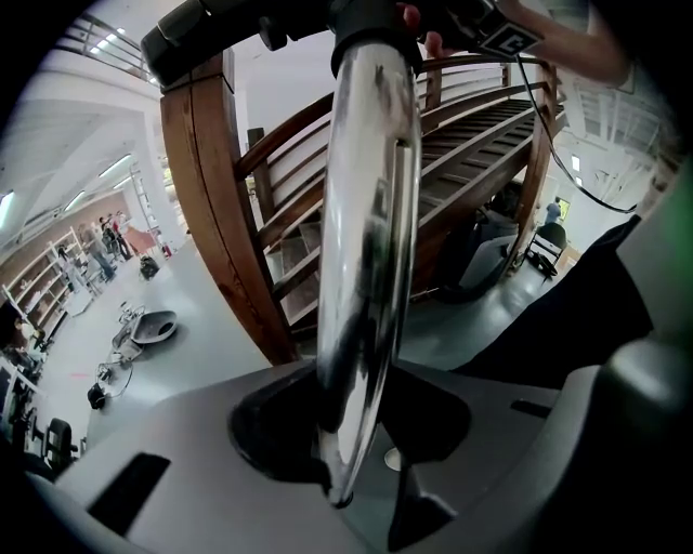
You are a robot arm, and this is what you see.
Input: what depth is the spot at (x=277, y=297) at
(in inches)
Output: 25.5 in
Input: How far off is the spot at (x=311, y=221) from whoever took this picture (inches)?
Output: 70.3 in
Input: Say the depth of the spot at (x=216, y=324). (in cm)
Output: 106.6 cm
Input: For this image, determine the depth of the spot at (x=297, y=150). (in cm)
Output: 132.9 cm
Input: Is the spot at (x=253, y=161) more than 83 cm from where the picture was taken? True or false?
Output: false
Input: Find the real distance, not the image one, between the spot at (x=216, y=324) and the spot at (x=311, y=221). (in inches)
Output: 54.8 in
